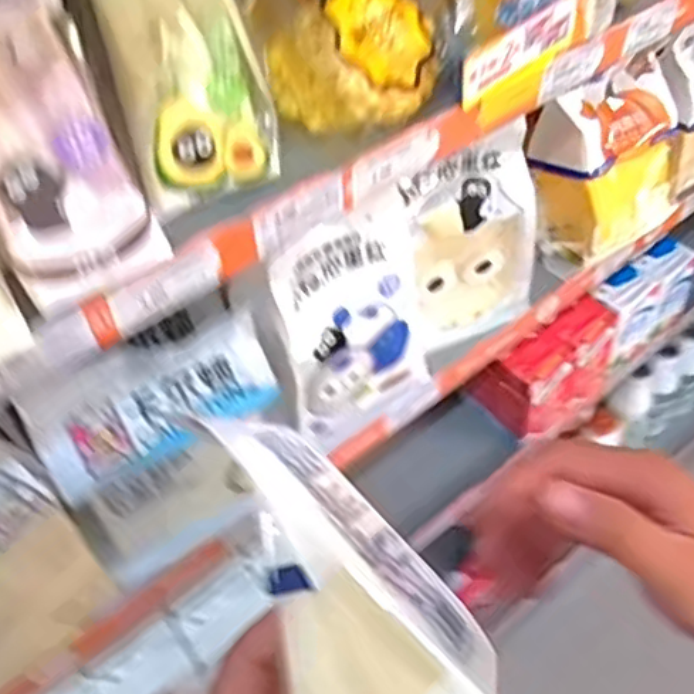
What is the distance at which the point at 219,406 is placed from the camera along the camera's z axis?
1.636ft

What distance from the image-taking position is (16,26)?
348 mm

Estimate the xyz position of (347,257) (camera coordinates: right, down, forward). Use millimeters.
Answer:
(0, -57, 518)

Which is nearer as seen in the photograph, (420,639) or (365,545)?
(420,639)

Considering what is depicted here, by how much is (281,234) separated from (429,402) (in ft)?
0.819

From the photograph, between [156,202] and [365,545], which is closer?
[365,545]

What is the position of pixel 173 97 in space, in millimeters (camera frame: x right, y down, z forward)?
(-83, -121, 396)

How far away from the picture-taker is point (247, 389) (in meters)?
0.503

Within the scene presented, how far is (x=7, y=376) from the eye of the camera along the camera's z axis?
35.5 cm

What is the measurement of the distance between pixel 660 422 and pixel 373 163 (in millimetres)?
798

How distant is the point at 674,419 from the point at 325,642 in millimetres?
944

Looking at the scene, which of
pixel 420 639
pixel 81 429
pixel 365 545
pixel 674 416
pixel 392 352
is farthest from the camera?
pixel 674 416

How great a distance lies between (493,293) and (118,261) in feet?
1.172

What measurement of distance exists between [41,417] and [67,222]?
0.444ft

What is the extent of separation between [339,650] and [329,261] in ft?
0.961

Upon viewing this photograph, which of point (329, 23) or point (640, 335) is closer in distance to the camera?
point (329, 23)

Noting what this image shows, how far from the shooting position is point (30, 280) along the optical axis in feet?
1.170

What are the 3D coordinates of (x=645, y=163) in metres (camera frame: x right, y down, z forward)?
(0.245, -0.150, 0.652)

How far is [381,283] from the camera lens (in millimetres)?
535

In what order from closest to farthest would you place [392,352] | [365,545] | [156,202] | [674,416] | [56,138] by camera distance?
[365,545]
[56,138]
[156,202]
[392,352]
[674,416]

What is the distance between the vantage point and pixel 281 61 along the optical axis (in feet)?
1.428

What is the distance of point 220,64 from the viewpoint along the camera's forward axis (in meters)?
0.396

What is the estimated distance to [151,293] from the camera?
381mm
